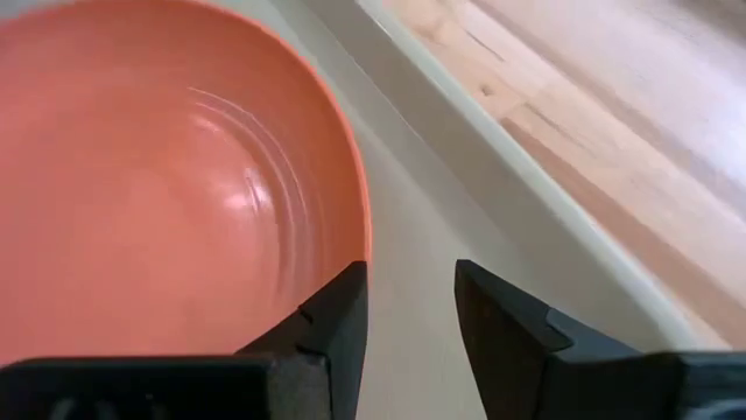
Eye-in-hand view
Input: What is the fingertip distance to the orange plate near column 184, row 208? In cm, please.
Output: 11.4
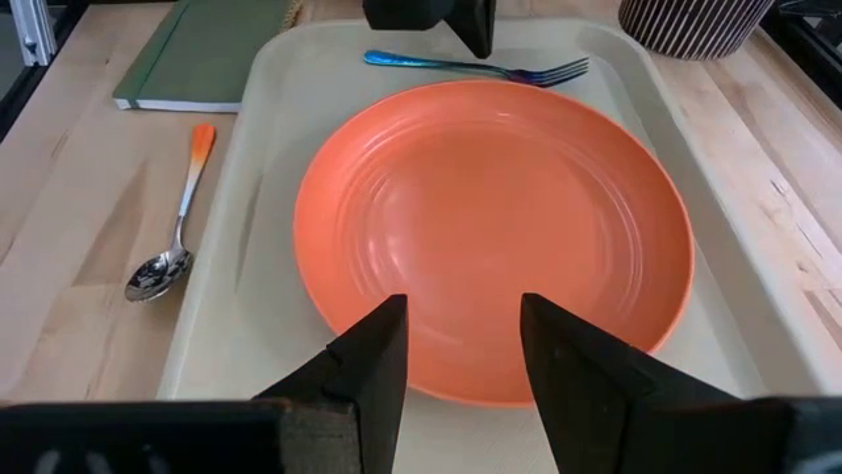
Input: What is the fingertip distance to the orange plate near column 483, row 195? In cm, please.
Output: 20.0
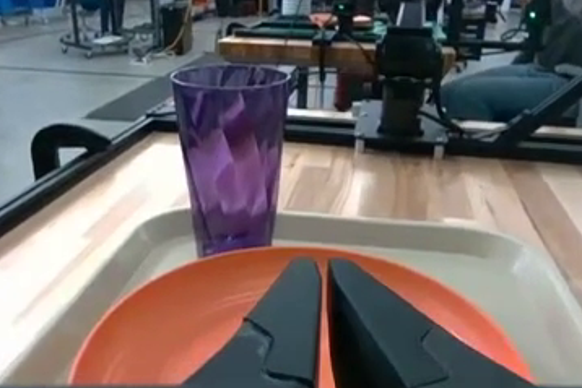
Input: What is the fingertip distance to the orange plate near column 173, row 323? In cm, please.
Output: 23.6
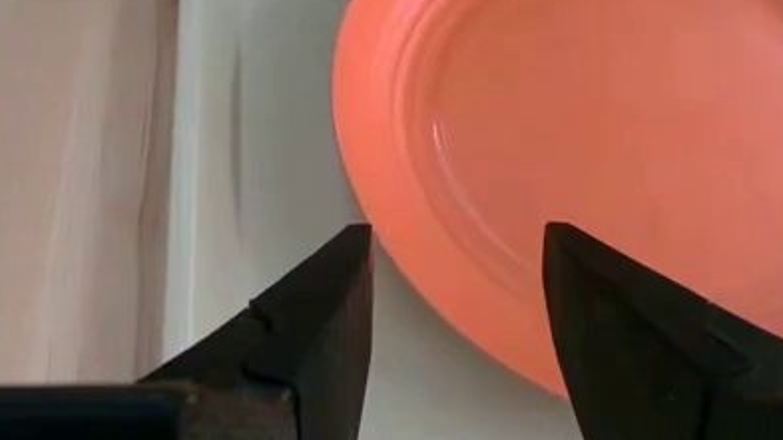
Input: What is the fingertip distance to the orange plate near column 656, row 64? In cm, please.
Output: 19.1
